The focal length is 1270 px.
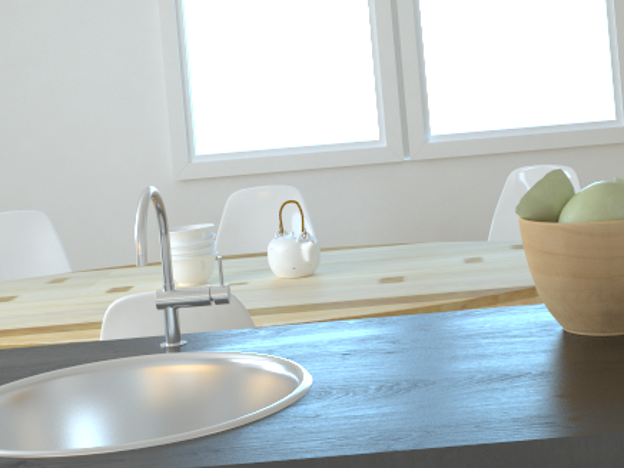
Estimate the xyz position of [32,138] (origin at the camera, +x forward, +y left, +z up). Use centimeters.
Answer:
(522, 113, 39)

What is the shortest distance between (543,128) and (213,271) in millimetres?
1783

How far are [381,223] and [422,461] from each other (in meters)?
4.00

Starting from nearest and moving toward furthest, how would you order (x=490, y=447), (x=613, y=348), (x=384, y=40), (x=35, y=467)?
(x=490, y=447) < (x=35, y=467) < (x=613, y=348) < (x=384, y=40)

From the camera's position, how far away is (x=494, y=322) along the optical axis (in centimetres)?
165

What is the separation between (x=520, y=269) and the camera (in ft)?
10.9

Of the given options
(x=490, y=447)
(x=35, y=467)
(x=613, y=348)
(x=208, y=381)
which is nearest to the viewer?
(x=490, y=447)

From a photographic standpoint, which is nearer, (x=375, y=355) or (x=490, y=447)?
(x=490, y=447)

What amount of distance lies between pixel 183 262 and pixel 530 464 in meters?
2.47

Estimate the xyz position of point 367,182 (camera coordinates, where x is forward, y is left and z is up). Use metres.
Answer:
(5.14, -0.22, 0.21)

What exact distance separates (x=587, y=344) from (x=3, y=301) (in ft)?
8.09

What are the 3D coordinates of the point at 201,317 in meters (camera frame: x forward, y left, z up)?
(2.48, 0.21, -0.15)

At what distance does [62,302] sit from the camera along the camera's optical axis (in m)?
3.53

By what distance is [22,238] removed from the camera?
14.6ft

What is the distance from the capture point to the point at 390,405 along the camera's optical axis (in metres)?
1.31

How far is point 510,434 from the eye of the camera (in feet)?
3.85

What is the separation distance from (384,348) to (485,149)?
11.6ft

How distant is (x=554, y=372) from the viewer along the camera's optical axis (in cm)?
137

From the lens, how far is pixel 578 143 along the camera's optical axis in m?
5.00

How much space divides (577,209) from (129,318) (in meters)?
1.22

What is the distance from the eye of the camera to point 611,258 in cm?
146

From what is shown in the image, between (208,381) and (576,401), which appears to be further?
(208,381)

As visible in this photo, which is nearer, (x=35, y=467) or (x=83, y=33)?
(x=35, y=467)
